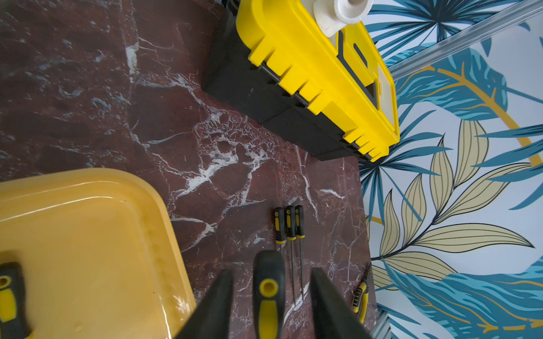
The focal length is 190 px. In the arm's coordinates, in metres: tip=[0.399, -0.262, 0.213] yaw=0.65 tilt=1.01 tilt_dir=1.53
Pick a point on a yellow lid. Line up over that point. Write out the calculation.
Yellow lid: at (87, 236)
Where the gripper would land: (271, 276)
Offset right in the picture ≈ -0.063 m
Offset up in the picture ≈ 0.011 m
Picture right, in the arm's axes = (cos(yaw), sin(yaw)) = (cos(0.65), sin(0.65)) = (0.796, 0.605)
Picture up, in the arm's axes = (-sin(yaw), cos(yaw)) = (-0.605, 0.796)
Move = offset right * picture right + offset up * picture up = -0.063 * (0.796, 0.605) + 0.011 * (-0.605, 0.796) = (-0.057, -0.029) m
Target = tip + move = (0.399, -0.262) + (-0.057, -0.029) = (0.342, -0.291) m
Distance to move = sqrt((-0.057)^2 + (-0.029)^2) = 0.064 m
Lined up before moving (within 0.02 m)? 0.064 >= 0.02, so no
